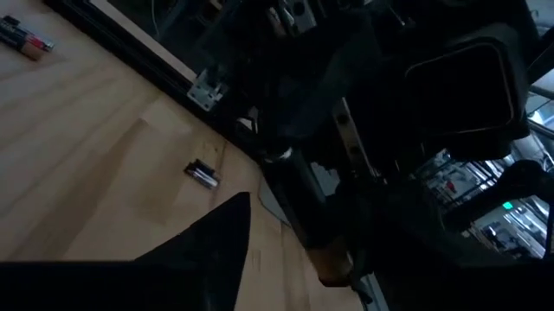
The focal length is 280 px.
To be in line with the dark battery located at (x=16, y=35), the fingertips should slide 31 centimetres to the left.
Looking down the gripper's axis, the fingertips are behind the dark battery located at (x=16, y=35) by 25 centimetres.
